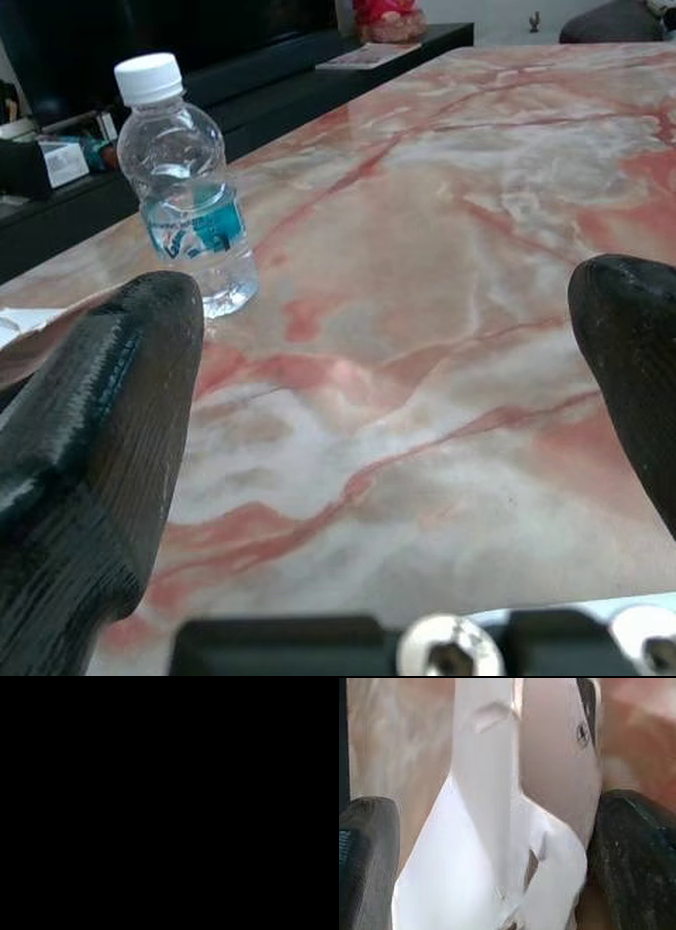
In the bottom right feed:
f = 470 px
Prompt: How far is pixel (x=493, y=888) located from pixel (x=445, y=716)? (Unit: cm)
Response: about 10.4 cm

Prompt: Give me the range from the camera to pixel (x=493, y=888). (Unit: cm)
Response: about 11.3 cm

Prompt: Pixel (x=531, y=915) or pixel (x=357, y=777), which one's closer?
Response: pixel (x=531, y=915)

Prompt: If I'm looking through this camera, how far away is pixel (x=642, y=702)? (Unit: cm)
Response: about 11.3 cm

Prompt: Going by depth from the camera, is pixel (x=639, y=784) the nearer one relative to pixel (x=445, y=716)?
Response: yes

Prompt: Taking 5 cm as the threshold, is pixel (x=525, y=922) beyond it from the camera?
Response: yes

